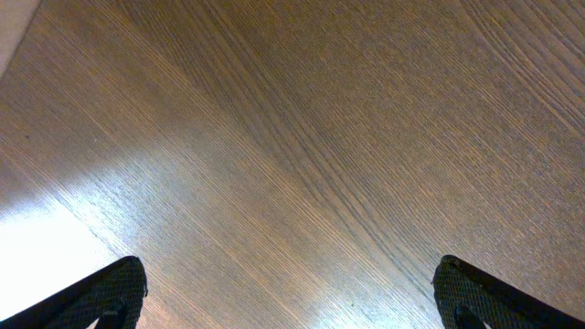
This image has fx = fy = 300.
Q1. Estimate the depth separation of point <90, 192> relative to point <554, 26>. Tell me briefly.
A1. 9.9 centimeters.

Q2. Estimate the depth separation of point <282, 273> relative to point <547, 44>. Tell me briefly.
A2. 7.7 centimeters.

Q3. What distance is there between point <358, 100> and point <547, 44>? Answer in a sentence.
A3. I get 12.8 centimeters.

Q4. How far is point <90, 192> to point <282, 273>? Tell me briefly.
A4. Looks like 20.7 centimeters.

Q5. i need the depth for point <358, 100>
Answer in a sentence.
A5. That's 22.7 centimeters.

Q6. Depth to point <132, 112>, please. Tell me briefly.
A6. Estimated at 26.5 centimeters.

